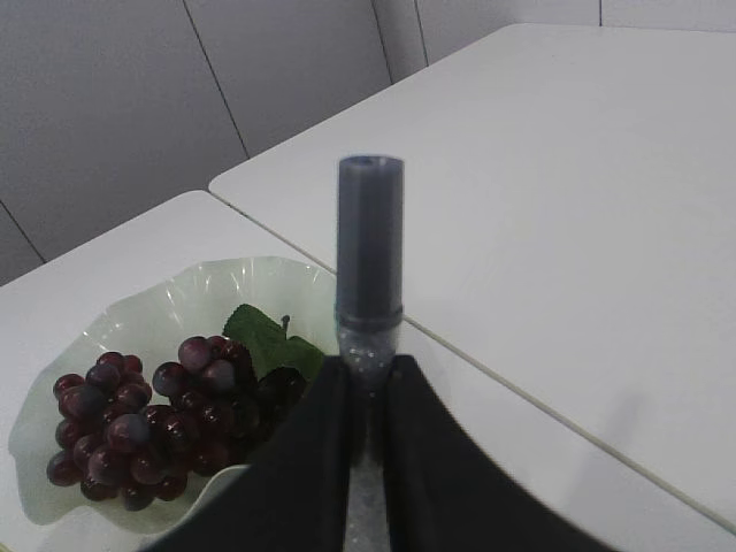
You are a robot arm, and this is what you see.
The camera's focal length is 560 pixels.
the grape at (62, 472) width estimate (m) ... 0.015
